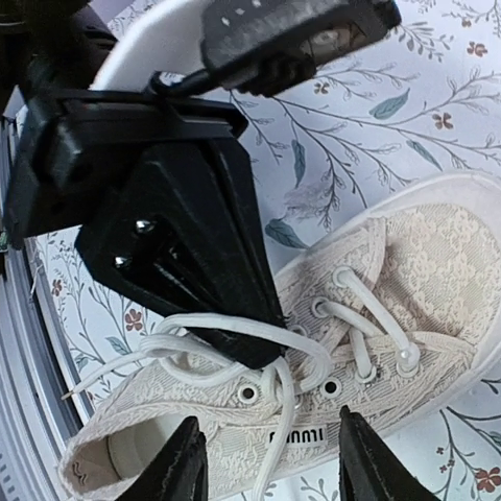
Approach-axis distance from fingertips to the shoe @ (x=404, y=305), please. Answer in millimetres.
58 mm.
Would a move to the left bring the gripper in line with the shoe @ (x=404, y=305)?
No.
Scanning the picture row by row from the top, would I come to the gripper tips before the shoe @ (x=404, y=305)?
No.
